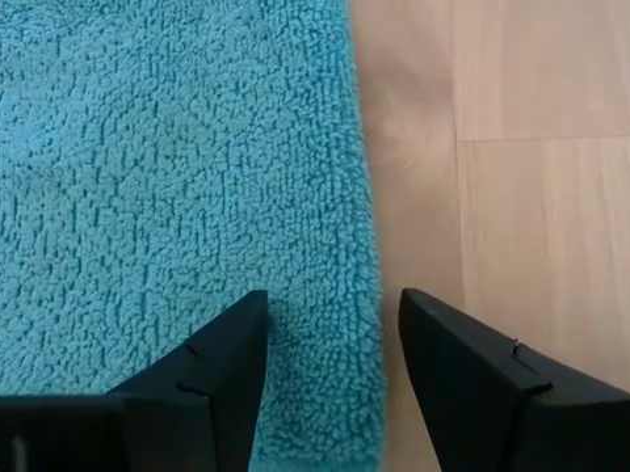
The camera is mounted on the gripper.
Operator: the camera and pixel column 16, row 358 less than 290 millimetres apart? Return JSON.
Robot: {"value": true}
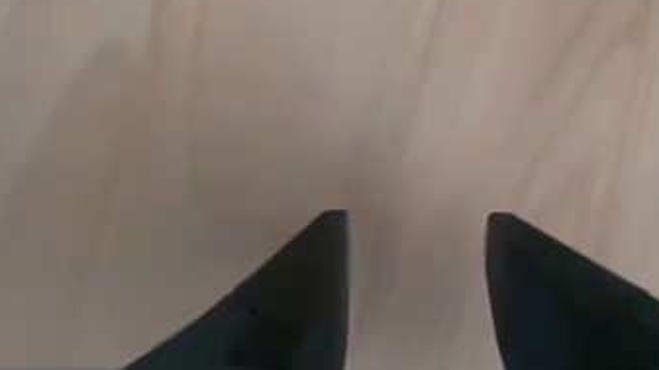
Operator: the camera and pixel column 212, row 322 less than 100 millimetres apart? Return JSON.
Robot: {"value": true}
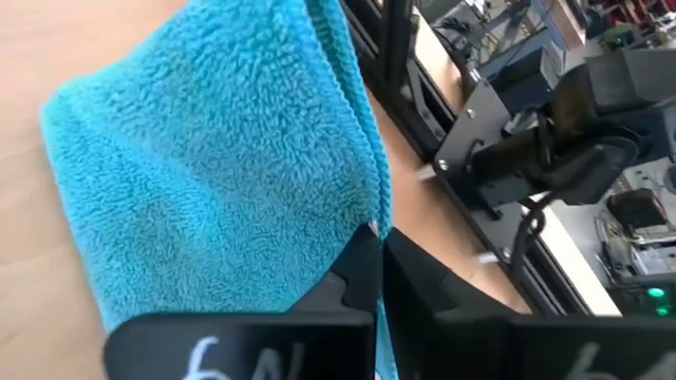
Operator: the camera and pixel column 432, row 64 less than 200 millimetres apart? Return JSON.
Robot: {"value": false}
